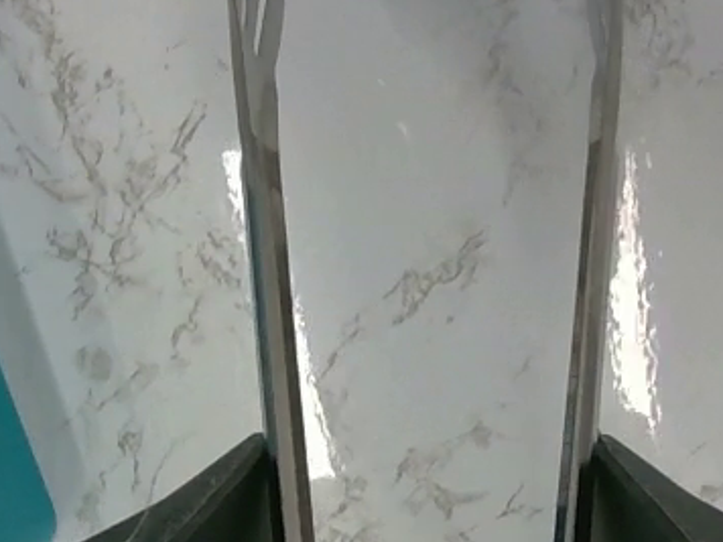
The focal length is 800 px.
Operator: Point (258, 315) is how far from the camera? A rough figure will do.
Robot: 10 inches
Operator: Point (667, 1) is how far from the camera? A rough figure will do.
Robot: 8 inches
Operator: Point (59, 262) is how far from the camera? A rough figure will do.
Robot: 11 inches
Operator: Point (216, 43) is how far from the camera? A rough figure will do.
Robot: 10 inches
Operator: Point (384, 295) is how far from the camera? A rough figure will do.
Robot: 10 inches
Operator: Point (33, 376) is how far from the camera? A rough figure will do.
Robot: 11 inches
